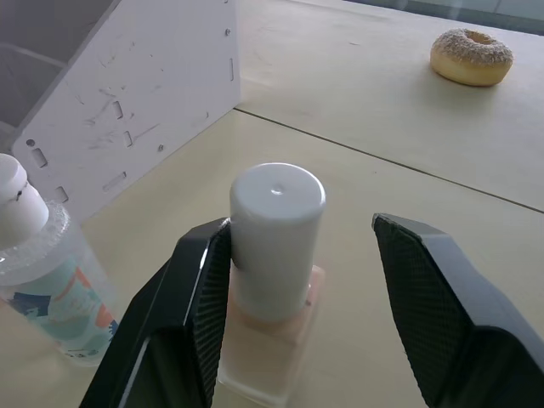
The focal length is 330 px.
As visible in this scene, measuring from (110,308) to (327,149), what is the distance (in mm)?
200

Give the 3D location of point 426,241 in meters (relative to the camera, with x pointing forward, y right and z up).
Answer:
(0.073, 0.034, -0.009)

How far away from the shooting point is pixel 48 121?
17.0 centimetres

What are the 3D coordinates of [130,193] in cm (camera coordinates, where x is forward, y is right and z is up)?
(23.5, -10.0, 0.4)

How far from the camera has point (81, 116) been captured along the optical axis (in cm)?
18.4

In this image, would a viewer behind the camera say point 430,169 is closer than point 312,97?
Yes

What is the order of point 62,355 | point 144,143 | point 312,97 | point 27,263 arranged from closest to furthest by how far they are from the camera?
point 27,263
point 62,355
point 144,143
point 312,97

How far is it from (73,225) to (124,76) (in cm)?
11.9

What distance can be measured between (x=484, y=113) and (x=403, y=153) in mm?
124

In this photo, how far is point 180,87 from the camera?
24.7 cm

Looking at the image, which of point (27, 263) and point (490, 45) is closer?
point (27, 263)

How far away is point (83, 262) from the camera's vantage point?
121 mm

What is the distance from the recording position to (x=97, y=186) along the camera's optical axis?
213 mm

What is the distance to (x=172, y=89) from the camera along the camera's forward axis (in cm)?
24.0

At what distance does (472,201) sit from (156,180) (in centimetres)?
23.0

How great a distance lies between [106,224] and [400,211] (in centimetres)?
19.5

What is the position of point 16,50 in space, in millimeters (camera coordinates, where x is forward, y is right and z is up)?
(233, -180, 105)

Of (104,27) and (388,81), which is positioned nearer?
(104,27)

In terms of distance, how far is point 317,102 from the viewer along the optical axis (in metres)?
0.33

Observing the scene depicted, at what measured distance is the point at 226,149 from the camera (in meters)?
0.28

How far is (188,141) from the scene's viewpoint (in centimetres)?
28.0

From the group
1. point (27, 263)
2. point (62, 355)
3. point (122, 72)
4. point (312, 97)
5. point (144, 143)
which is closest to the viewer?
point (27, 263)

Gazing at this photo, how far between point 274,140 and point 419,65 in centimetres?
23.9
